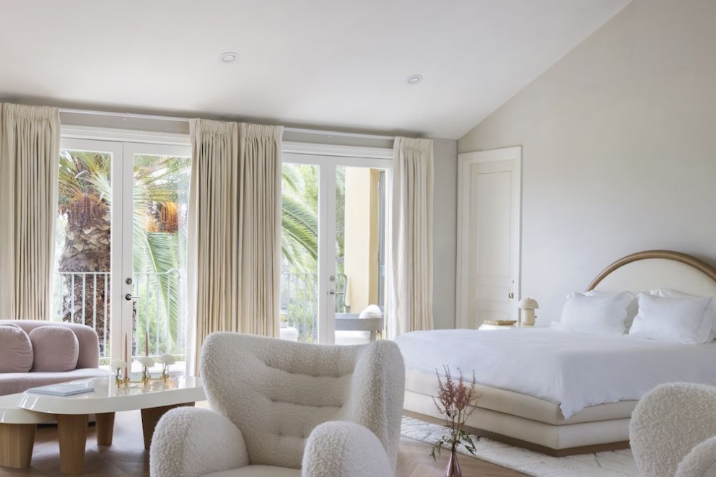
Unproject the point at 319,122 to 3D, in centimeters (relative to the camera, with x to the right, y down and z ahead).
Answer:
(-36, -108, 781)

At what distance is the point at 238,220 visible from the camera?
7.22 m

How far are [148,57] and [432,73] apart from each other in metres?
2.44

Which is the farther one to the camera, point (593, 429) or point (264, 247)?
point (264, 247)

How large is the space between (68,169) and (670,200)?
15.5ft

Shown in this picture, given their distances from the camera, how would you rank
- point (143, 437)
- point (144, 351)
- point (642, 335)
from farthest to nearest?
point (144, 351) > point (642, 335) > point (143, 437)

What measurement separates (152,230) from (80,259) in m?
0.66

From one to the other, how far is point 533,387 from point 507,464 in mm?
512

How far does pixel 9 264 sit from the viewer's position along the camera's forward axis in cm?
608

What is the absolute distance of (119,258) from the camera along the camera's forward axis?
6.74m

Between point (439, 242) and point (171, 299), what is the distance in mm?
2792

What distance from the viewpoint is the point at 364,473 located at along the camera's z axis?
2721 millimetres

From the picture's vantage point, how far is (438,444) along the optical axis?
2.67 metres

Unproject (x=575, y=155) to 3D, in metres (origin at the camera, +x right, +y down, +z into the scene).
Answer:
(1.85, -0.71, 7.40)

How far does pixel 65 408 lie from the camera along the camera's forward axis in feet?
13.3

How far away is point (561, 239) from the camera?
7.49 metres

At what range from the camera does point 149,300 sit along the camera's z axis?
6996 mm

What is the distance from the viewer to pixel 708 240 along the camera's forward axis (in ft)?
20.8

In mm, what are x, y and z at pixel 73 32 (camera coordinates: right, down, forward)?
(-1967, -1423, 5690)

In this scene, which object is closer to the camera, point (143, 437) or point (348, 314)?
point (143, 437)

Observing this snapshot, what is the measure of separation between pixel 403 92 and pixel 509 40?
100 centimetres

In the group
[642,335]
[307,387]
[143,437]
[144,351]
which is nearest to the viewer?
[307,387]

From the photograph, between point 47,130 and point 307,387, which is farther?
point 47,130
